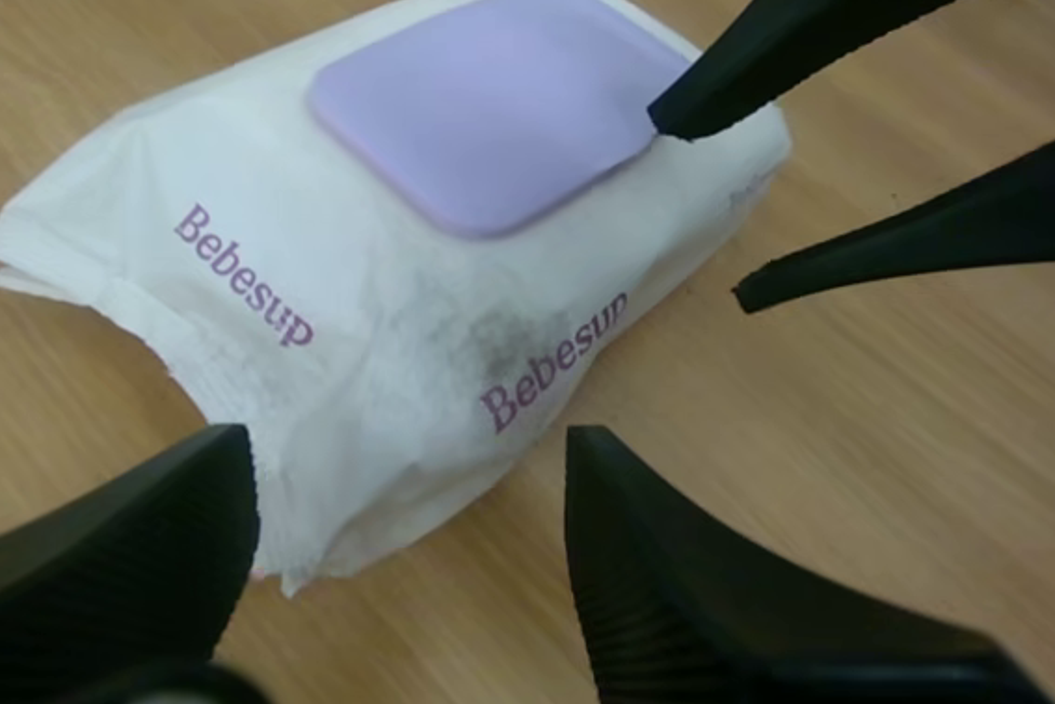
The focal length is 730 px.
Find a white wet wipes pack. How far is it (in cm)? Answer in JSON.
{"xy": [363, 291], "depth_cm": 15.5}
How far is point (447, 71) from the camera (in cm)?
19.3
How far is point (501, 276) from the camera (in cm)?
16.3
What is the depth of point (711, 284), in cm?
27.6
